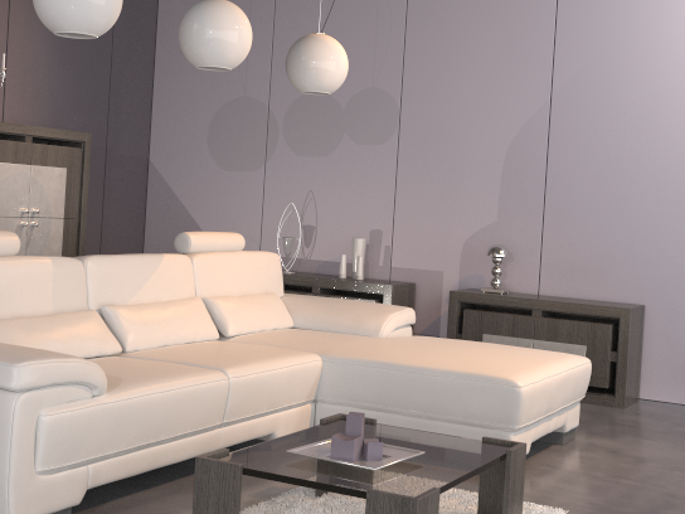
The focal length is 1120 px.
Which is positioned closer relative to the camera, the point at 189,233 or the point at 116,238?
the point at 189,233

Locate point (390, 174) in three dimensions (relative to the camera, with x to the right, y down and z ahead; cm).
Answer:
(32, -54, 726)

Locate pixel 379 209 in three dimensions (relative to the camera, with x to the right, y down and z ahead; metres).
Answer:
(0.24, -0.31, 7.31)

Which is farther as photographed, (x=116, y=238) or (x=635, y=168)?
(x=116, y=238)

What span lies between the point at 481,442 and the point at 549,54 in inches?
143

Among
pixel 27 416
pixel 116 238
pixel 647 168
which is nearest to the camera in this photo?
pixel 27 416

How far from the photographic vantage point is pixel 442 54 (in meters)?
7.08

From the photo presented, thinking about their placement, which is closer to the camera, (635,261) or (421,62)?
(635,261)

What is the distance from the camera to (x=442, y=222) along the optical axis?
23.3 ft

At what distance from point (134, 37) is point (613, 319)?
3878mm

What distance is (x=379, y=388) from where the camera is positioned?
4.64 m

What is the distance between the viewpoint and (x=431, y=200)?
7136 millimetres

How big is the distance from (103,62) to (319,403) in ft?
12.4

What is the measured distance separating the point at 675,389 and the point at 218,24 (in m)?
3.57

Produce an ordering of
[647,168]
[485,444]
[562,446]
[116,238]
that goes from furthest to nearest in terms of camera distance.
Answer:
[116,238] → [647,168] → [562,446] → [485,444]

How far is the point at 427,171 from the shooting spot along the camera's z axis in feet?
23.4

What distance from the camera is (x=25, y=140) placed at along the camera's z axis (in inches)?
256

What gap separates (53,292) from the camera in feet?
13.9

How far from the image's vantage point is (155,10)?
26.5ft

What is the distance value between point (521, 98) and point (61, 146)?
9.28 ft

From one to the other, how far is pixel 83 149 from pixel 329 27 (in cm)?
183

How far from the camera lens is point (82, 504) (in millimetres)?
3682

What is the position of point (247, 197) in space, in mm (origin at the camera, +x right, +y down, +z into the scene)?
(-663, -419, 7769)
